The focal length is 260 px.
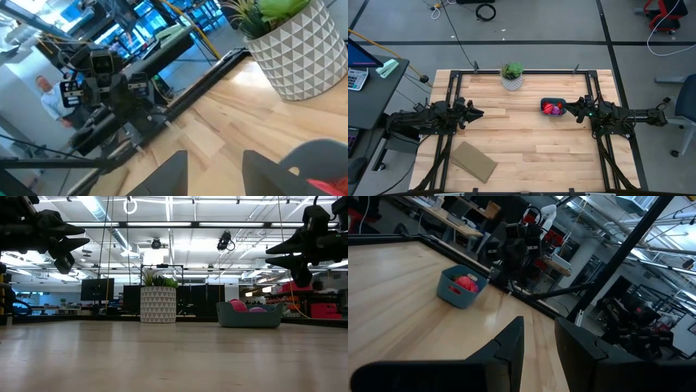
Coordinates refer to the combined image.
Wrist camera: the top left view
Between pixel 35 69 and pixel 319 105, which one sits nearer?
pixel 319 105

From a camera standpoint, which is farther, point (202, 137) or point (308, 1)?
point (202, 137)

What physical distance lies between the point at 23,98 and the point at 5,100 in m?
0.266

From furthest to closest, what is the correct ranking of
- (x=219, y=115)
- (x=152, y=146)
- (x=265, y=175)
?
1. (x=152, y=146)
2. (x=219, y=115)
3. (x=265, y=175)

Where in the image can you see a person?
(43, 88)

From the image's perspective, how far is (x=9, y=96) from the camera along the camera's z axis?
484.6 cm

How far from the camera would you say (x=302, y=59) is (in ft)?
1.210

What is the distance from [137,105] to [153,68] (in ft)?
1.172

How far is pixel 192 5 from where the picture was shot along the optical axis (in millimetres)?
4851

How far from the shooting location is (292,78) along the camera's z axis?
0.389 m

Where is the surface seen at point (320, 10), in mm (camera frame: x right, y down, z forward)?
(204, -121, 355)

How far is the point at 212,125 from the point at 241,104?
0.251ft

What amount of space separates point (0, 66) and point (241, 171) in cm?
541.4

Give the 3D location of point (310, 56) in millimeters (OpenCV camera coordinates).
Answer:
(197, -60, 366)

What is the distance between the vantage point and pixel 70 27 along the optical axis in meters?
4.760

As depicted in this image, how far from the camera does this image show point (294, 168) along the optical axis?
24.7 centimetres

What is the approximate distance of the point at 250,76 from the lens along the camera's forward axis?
633mm

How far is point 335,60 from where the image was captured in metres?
0.372
